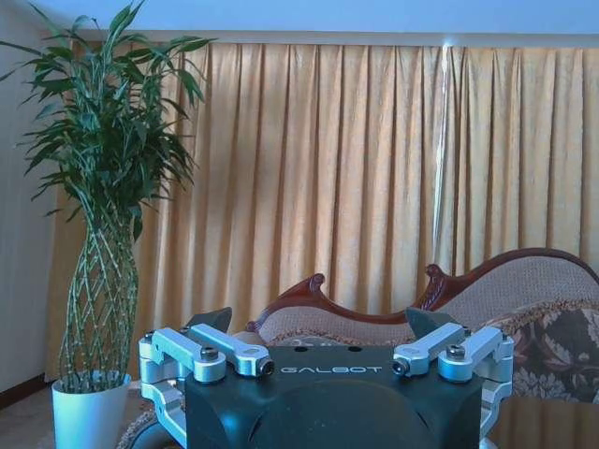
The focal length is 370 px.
Checking: how far is the point at [130, 53] from my camera right now? Answer in a sentence.
=> The point at [130, 53] sits 1.84 m from the camera.
What distance separates the point at [400, 235] from the camera? Answer in a sentence.
=> Along the camera's viewing axis, the point at [400, 235] is 2.29 m out.
What depth would a depth sensor at the camera report for the point at [401, 68]? Answer in a sentence.
=> The point at [401, 68] lies at roughly 2.34 m from the camera.
At what distance from the camera does the point at [373, 31] appear? Answer in a sentence.
=> Measured from the camera, the point at [373, 31] is 2.11 m away.
depth from camera for the point at [22, 30]
Answer in a sentence.
=> In camera coordinates, the point at [22, 30] has a depth of 2.13 m.
How far is the point at [310, 189] from the point at [373, 31]? Answer in a sentence.
=> The straight-line distance between the point at [310, 189] and the point at [373, 31] is 0.99 m.
what is distance of the point at [460, 67] to the camera
Answer in a sentence.
=> Along the camera's viewing axis, the point at [460, 67] is 2.34 m out.
